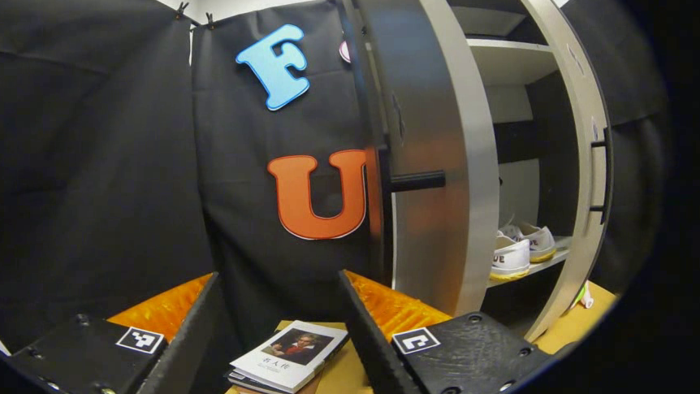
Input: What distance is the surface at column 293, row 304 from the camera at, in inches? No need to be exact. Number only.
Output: 36
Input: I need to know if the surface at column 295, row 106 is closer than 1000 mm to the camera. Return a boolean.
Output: true
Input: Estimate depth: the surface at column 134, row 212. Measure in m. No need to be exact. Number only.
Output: 0.54
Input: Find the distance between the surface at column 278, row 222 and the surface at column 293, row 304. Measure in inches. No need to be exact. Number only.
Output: 15
